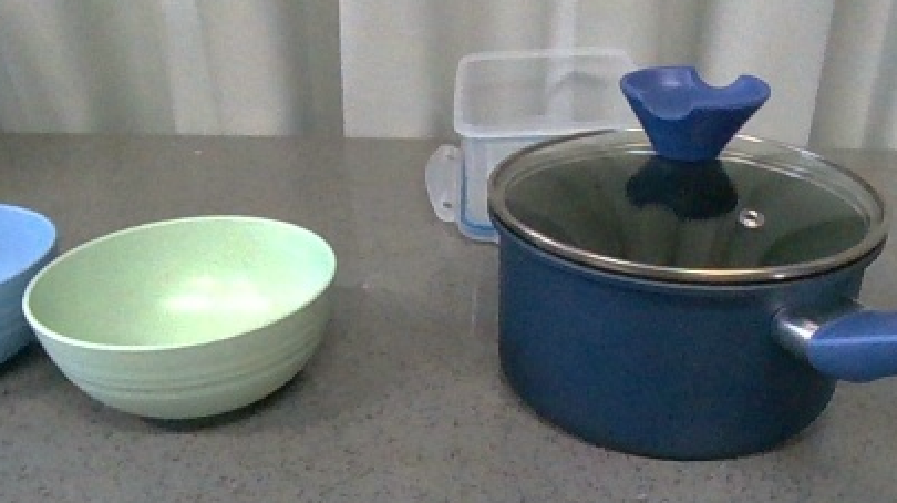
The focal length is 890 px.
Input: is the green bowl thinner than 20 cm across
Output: Yes.
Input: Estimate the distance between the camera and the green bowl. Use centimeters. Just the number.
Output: 44.1
